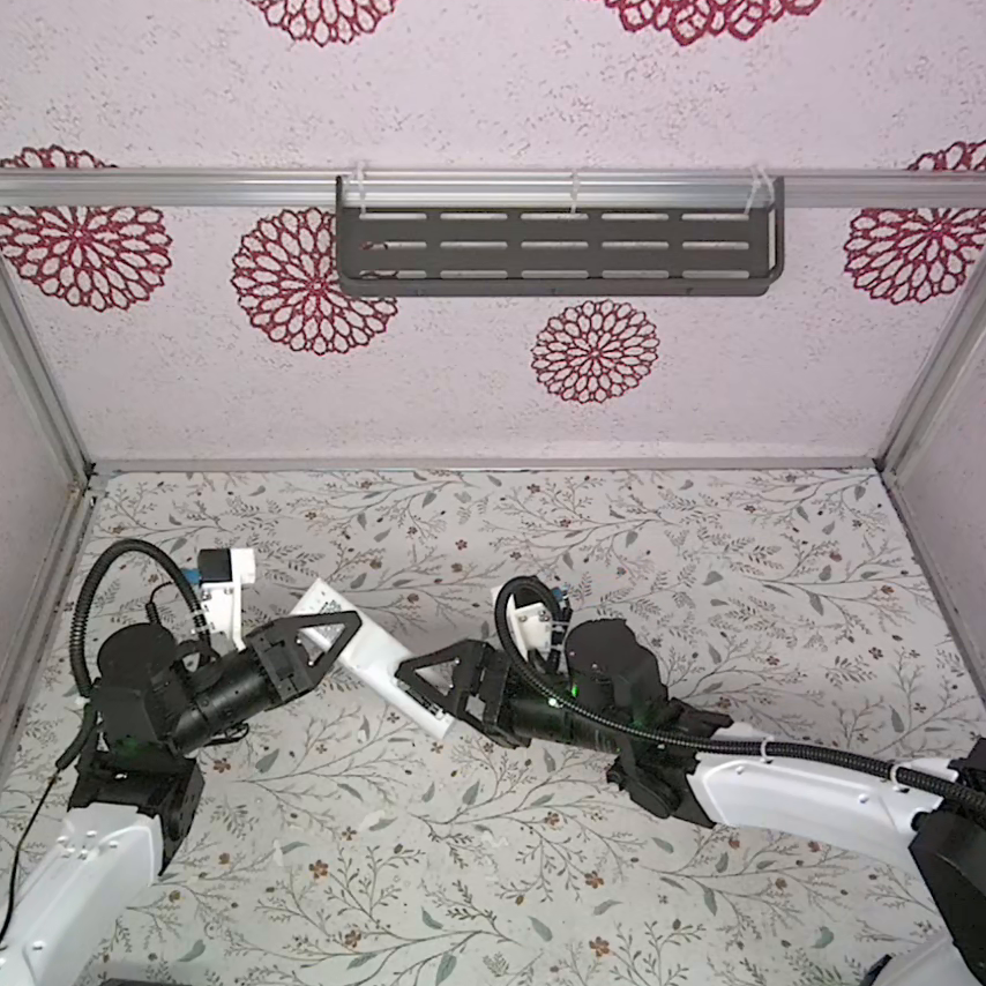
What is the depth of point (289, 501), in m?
1.20
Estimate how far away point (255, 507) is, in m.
1.19
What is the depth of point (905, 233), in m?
1.01
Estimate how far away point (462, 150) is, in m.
0.93
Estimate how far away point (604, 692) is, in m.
0.66
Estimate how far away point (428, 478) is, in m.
1.23
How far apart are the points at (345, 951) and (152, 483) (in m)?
0.70
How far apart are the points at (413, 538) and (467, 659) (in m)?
0.45
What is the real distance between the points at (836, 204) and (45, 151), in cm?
88.4
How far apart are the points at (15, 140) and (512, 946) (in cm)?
97.4
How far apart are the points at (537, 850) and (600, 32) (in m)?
0.82
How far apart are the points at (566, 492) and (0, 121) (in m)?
0.79
